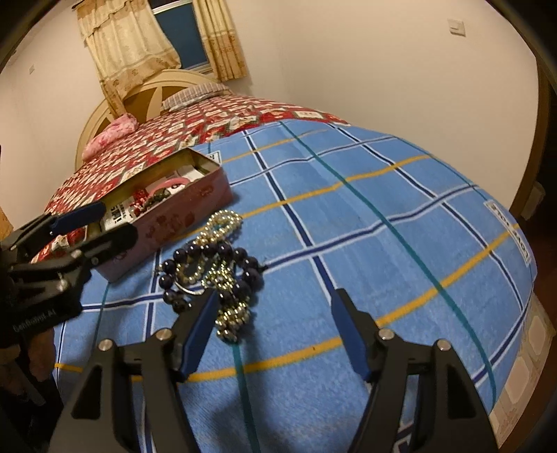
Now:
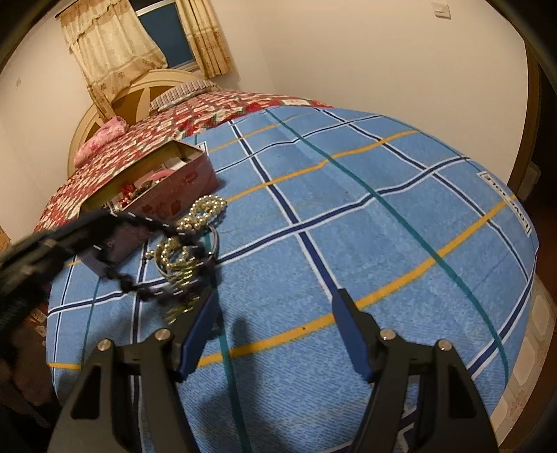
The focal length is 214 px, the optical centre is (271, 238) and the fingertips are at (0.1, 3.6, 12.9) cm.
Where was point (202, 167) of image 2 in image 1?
[218, 182]
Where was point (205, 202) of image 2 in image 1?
[221, 217]
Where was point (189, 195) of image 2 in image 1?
[203, 208]
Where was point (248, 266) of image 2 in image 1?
[263, 286]
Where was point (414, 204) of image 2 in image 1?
[422, 234]
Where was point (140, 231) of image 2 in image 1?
[153, 241]
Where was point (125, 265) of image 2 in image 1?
[136, 272]
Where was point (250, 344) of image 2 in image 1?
[263, 361]
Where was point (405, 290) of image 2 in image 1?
[408, 317]
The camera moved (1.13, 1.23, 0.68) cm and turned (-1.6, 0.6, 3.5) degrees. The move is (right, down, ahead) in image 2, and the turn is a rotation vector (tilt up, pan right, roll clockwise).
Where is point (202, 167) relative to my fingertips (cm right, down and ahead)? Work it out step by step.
Match in image 1: (218, 182)
Lens distortion: too large to triangulate
Depth ≈ 22.4 cm
Right of the camera ≈ -7.9 cm
Down from the camera ≈ -8.0 cm
Offset = (right, down, depth) − fingertips = (-7.9, -8.0, 22.4) − (0.1, 3.6, 12.9) = (-8.0, -11.6, 9.5) cm
Between the fingers? no
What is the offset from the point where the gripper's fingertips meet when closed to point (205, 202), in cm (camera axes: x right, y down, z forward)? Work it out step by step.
Match in image 1: (221, 217)
Lens distortion: too large to triangulate
Depth ≈ 21.1 cm
Right of the camera ≈ -6.9 cm
Down from the camera ≈ -3.7 cm
Offset = (right, down, depth) − fingertips = (-6.9, -3.7, 21.1) − (0.1, 3.6, 12.9) = (-7.0, -7.3, 8.2) cm
Between the fingers? no
